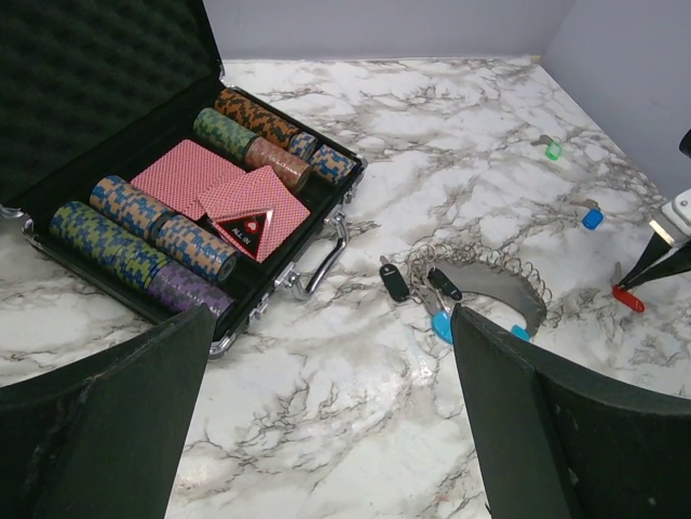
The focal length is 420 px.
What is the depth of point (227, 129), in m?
0.47
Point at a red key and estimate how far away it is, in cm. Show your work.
Pixel: (627, 297)
Edge pixels: (612, 288), (643, 309)
Size in pixels = sqrt((643 - 612)^2 + (309 - 288)^2) = 37 px
Physical size ≈ 4.6 cm
Distance = focal length * physical size / size in pixels = 420 * 4.6 / 37 = 52.2 cm
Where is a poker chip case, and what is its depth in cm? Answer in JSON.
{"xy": [109, 81], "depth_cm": 41.6}
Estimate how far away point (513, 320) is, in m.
0.49
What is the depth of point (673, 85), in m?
0.72
